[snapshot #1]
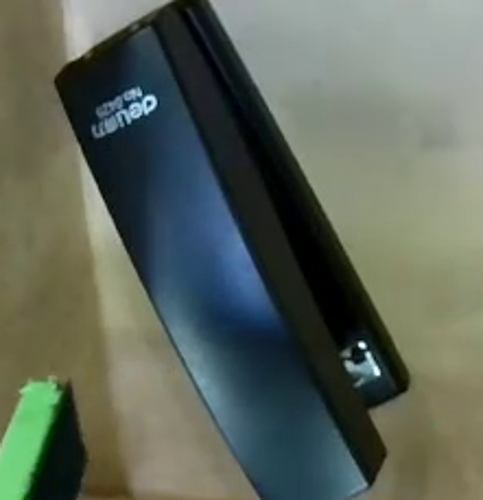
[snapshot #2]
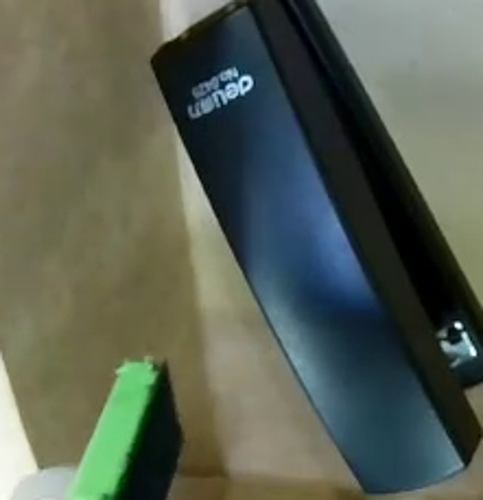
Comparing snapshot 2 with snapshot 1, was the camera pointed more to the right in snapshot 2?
no
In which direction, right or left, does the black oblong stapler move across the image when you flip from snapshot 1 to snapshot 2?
right
